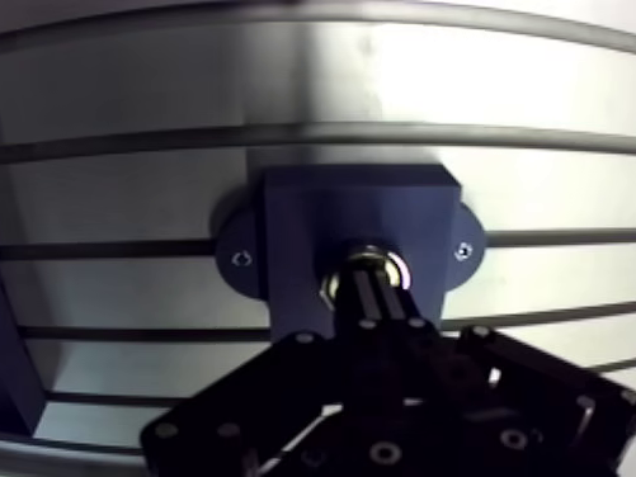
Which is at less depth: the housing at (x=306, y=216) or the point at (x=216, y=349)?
the housing at (x=306, y=216)

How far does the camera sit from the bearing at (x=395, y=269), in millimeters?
~184 mm

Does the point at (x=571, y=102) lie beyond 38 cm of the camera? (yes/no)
no

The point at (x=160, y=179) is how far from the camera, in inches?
~7.6 in

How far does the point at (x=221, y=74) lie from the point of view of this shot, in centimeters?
~17.5 cm

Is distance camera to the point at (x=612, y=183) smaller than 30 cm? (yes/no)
yes

